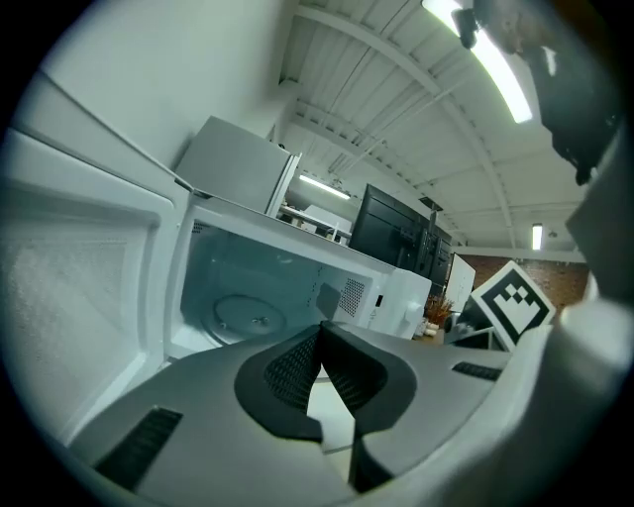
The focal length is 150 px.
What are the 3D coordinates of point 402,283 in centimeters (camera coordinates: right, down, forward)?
(15.0, 5.8, 24.6)

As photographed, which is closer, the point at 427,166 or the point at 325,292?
the point at 325,292

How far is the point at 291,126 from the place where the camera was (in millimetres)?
1875

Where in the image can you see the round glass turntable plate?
(251,313)

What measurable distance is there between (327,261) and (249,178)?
0.659m

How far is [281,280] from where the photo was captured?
0.435 metres

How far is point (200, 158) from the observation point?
0.512 m

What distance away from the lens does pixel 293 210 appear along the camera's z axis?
3.149 m

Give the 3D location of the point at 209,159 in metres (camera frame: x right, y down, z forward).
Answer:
(-0.504, -0.422, 0.534)

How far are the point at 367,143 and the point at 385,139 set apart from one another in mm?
303

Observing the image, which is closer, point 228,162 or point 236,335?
point 236,335

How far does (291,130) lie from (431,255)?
257.0 centimetres

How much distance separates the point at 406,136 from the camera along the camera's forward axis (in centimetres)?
154.8

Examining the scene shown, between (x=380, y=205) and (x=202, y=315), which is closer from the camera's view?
(x=202, y=315)

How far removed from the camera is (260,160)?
2.134 ft

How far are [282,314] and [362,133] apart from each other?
2.467 meters

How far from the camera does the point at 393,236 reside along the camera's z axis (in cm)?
112.8

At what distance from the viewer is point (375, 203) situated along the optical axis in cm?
111.0
